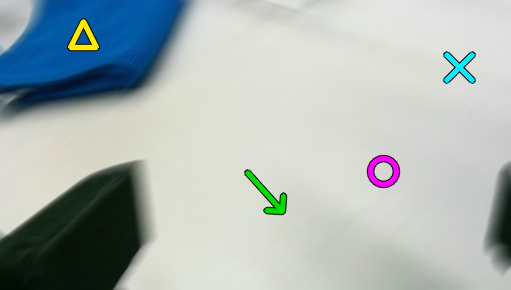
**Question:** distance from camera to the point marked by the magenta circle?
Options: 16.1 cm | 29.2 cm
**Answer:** 16.1 cm

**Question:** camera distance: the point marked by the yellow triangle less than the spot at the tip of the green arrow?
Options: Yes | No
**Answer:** No

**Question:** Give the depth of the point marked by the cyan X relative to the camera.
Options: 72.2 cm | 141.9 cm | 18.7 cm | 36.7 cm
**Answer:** 18.7 cm

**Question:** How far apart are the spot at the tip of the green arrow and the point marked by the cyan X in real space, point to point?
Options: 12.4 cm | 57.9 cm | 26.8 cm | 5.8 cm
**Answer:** 12.4 cm

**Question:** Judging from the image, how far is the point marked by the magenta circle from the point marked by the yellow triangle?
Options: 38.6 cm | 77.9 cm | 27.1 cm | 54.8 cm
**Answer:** 27.1 cm

